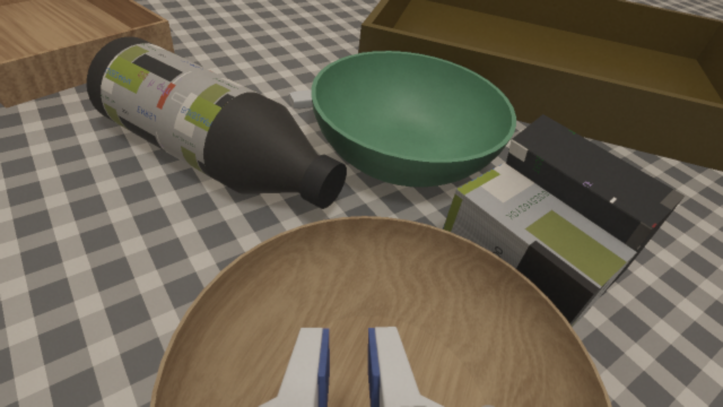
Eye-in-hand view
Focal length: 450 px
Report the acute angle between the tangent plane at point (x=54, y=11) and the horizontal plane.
approximately 0°
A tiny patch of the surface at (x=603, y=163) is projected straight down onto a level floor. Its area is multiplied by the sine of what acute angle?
approximately 74°
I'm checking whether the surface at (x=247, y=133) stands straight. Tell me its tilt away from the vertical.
approximately 47°
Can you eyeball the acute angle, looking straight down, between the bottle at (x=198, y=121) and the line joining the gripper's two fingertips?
approximately 34°
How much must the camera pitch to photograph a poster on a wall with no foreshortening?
approximately 43°
